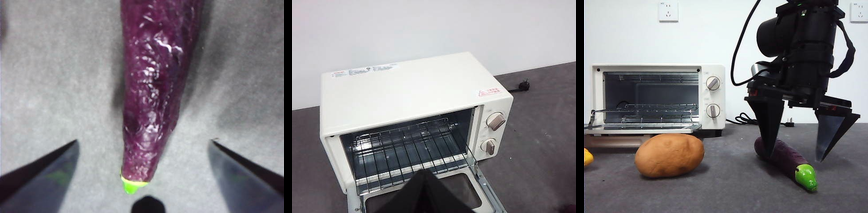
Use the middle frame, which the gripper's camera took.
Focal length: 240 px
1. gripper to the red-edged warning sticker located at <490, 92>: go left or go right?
right
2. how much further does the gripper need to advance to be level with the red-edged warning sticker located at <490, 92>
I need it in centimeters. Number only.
35.9
